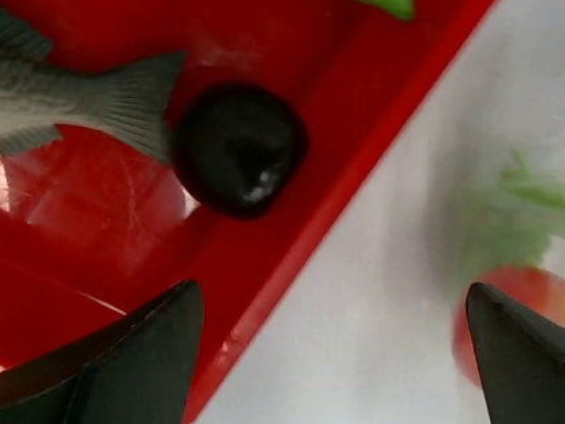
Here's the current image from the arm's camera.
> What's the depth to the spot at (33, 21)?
25.2cm.
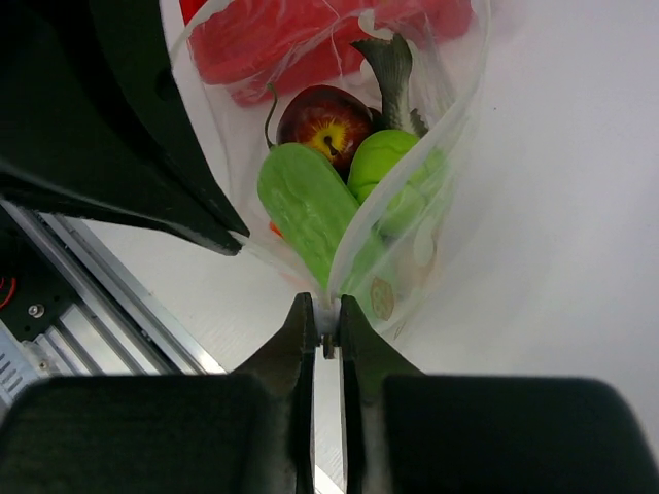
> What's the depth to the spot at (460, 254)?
37.2cm.
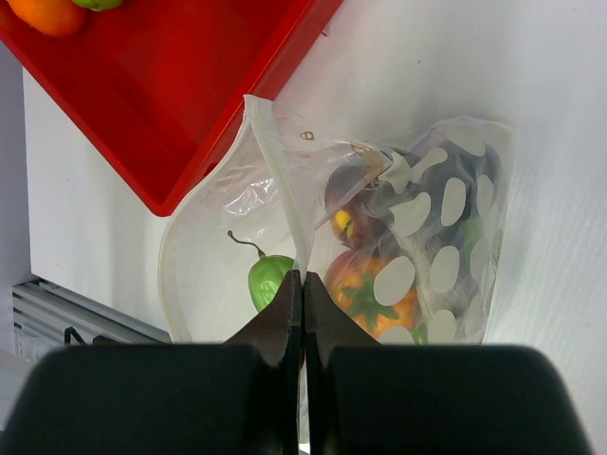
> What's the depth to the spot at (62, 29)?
43.4cm.
